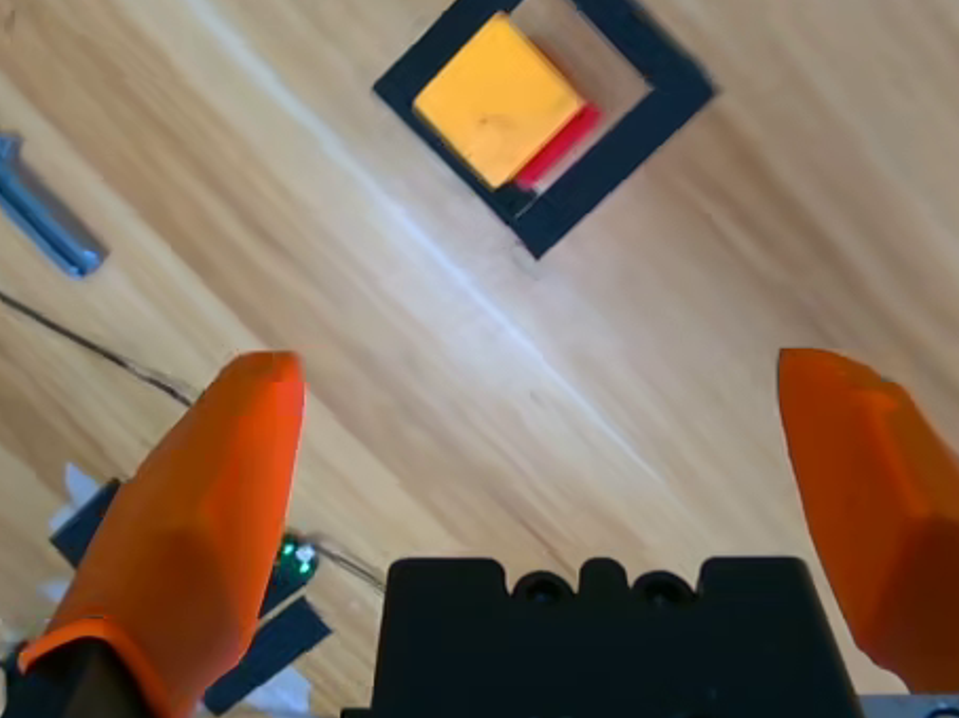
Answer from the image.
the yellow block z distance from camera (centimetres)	26.8
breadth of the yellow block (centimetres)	4.1
